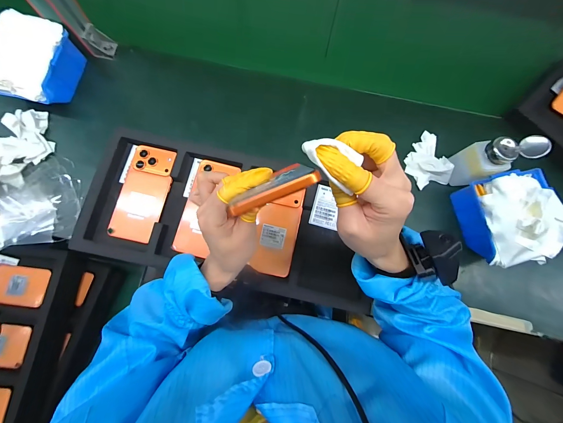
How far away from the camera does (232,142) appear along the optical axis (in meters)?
0.482

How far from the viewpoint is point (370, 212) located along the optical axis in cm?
22.5

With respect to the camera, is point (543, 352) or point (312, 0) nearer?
point (312, 0)

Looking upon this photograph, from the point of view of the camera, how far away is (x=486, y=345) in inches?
40.23

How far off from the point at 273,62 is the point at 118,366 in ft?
2.652

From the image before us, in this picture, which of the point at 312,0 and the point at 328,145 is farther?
the point at 312,0

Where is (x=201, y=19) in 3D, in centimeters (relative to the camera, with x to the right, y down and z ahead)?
(-20.7, -49.7, 67.6)

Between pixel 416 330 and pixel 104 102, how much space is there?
25.16 inches

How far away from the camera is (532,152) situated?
1.211 ft

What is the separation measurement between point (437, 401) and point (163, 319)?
297 mm

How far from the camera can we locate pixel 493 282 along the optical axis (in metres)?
0.439

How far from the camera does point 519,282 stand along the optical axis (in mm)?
439

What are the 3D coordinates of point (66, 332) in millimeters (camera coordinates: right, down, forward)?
(-451, 253, 547)

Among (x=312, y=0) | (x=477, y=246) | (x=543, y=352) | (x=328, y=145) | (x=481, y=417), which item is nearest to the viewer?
(x=328, y=145)

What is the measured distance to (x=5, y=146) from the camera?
1.471ft

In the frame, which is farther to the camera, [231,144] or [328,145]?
[231,144]

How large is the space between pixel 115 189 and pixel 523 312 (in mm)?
726

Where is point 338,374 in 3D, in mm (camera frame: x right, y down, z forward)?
(60, 172, 276)

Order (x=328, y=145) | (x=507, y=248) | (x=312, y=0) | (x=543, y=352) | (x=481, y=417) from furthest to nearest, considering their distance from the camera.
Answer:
(x=543, y=352), (x=312, y=0), (x=507, y=248), (x=481, y=417), (x=328, y=145)

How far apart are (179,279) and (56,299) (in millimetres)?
417

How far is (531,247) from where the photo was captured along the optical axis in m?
0.388

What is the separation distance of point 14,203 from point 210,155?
1.090 ft

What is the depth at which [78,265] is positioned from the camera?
1.819 ft
